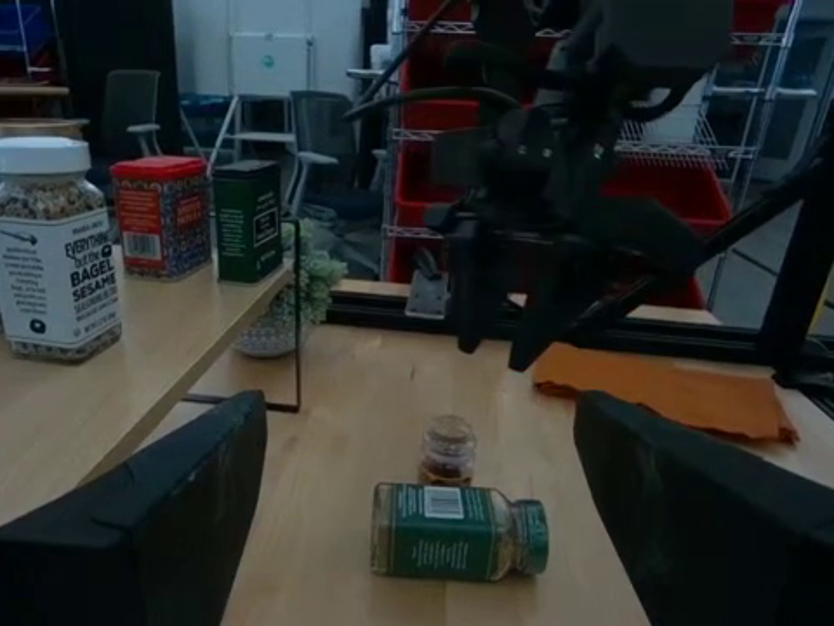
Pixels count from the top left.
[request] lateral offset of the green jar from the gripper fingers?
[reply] Right by 4.1 centimeters.
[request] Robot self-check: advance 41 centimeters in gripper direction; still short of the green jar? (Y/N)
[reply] N.
